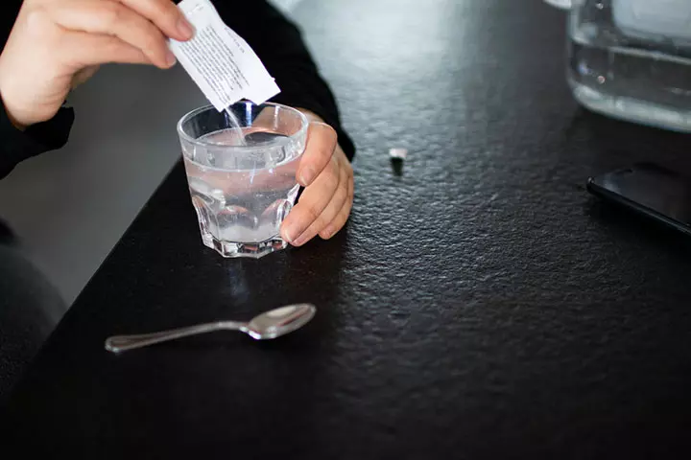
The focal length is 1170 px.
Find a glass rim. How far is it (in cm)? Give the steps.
Position in the image: (254, 146)
Endpoints: (178, 128), (308, 126)
Size in pixels = sqrt((308 - 178)**2 + (128 - 126)**2) = 130 px
True size ~ 8.7 cm
Depth = focal length * true size / size in pixels = 1170 * 8.7 / 130 = 78.3 cm
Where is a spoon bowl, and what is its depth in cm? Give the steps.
Position in the image: (280, 321)
Endpoints: (246, 333), (316, 309)
Size in pixels = sqrt((316 - 246)**2 + (333 - 309)**2) = 74 px
True size ~ 4.5 cm
Depth = focal length * true size / size in pixels = 1170 * 4.5 / 74 = 71.1 cm
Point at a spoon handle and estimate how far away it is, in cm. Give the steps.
Position in the image: (167, 335)
Endpoints: (106, 346), (246, 323)
Size in pixels = sqrt((246 - 106)**2 + (346 - 323)**2) = 142 px
True size ~ 8.4 cm
Depth = focal length * true size / size in pixels = 1170 * 8.4 / 142 = 69.2 cm
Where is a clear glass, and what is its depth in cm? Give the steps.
Position in the image: (243, 172)
Endpoints: (239, 255), (247, 102)
Size in pixels = sqrt((247 - 239)**2 + (255 - 102)**2) = 153 px
True size ~ 10.4 cm
Depth = focal length * true size / size in pixels = 1170 * 10.4 / 153 = 79.5 cm
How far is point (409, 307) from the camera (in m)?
0.73
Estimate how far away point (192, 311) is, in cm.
72.7
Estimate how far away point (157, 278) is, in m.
0.76
